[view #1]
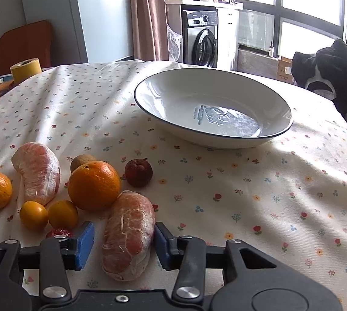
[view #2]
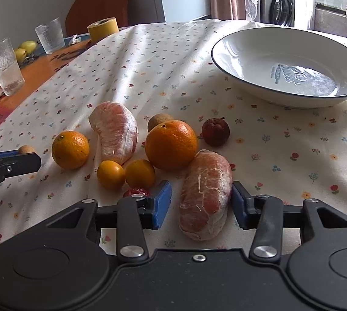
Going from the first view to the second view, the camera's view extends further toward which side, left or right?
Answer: left
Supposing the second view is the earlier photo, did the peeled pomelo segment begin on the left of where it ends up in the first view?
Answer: no
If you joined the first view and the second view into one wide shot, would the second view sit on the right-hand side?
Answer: no
